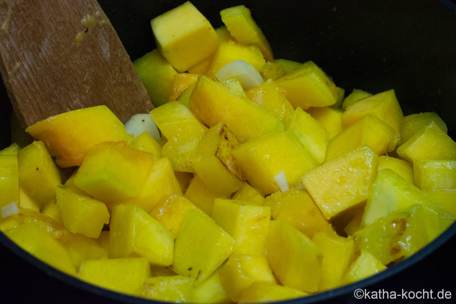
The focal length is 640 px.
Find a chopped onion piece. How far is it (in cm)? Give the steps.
Location: (241, 73)
Opposite edges: (220, 69), (262, 79)
Size in pixels = √((262 − 220)² + (79 − 69)²) = 43 px
Real size ≈ 1.9 cm
Depth = focal length × real size / size in pixels = 640 × 1.9 / 43 = 28.3 cm
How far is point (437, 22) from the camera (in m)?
0.260
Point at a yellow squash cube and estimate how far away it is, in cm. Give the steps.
Location: (77, 133)
Opposite edges: (34, 136), (122, 124)
Size in pixels = √((122 − 34)² + (136 − 124)²) = 89 px
Real size ≈ 3.4 cm
Depth = focal length × real size / size in pixels = 640 × 3.4 / 89 = 24.4 cm
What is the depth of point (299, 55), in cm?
30.9
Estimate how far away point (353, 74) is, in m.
0.300
